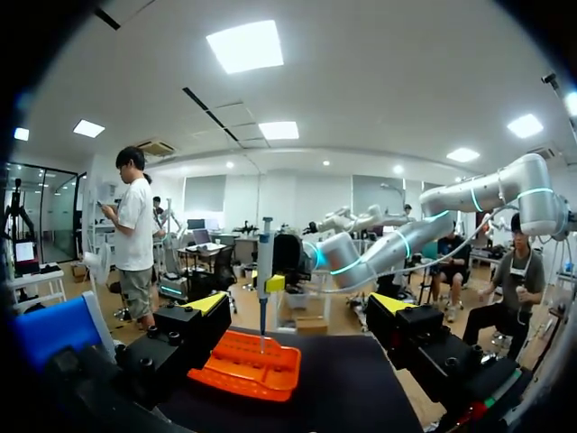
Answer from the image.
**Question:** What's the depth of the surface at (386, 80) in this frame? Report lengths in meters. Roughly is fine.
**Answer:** Along the camera's viewing axis, the surface at (386, 80) is 1.43 m out.

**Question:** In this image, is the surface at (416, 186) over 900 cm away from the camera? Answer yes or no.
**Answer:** no

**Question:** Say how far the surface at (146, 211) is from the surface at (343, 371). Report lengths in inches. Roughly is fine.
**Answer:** The segment joining the surface at (146, 211) and the surface at (343, 371) has a length of 50 in.

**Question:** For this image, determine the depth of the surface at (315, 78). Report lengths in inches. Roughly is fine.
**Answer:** The depth of the surface at (315, 78) is 62 in.

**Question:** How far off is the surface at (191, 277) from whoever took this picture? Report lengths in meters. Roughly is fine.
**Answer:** The depth of the surface at (191, 277) is 2.20 m.

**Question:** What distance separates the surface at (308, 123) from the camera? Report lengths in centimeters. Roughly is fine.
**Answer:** Along the camera's viewing axis, the surface at (308, 123) is 264 cm out.

